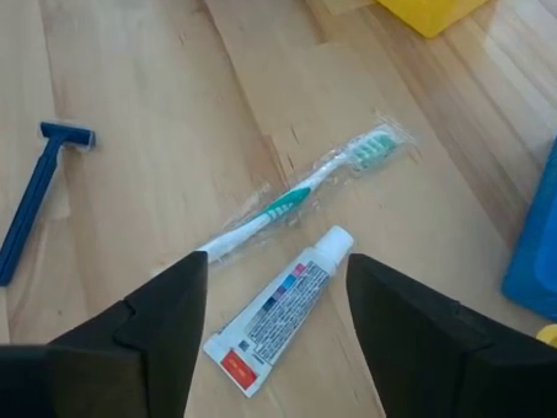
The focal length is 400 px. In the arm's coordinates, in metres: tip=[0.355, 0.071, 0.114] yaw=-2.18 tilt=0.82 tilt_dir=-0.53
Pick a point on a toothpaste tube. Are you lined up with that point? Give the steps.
Toothpaste tube: at (246, 346)
Where the gripper would land, going straight down: (285, 327)
Offset right in the picture ≈ -0.020 m
Offset up in the picture ≈ -0.009 m
Picture right, in the arm's axes = (cos(yaw), sin(yaw)) = (cos(-2.18), sin(-2.18)) = (-0.572, -0.820)
Picture up, in the arm's axes = (-sin(yaw), cos(yaw)) = (0.820, -0.572)
Move = offset right * picture right + offset up * picture up = -0.020 * (-0.572, -0.820) + (-0.009) * (0.820, -0.572) = (0.004, 0.022) m
New position = tip + move = (0.355, 0.071) + (0.004, 0.022) = (0.359, 0.093) m
Length of the move = sqrt(0.004^2 + 0.022^2) = 0.022 m
Lined up (within 0.02 m)? 0.022 >= 0.02, so no
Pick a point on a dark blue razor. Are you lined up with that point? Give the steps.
Dark blue razor: at (63, 134)
Where the gripper would land, going straight down: (285, 327)
Offset right in the picture ≈ -0.149 m
Offset up in the picture ≈ 0.129 m
Picture right, in the arm's axes = (cos(yaw), sin(yaw)) = (cos(-2.18), sin(-2.18)) = (-0.572, -0.820)
Picture up, in the arm's axes = (-sin(yaw), cos(yaw)) = (0.820, -0.572)
Move = offset right * picture right + offset up * picture up = -0.149 * (-0.572, -0.820) + 0.129 * (0.820, -0.572) = (0.191, 0.048) m
New position = tip + move = (0.355, 0.071) + (0.191, 0.048) = (0.546, 0.119) m
Length of the move = sqrt(0.191^2 + 0.048^2) = 0.197 m
Lined up (within 0.02 m)? 0.197 >= 0.02, so no
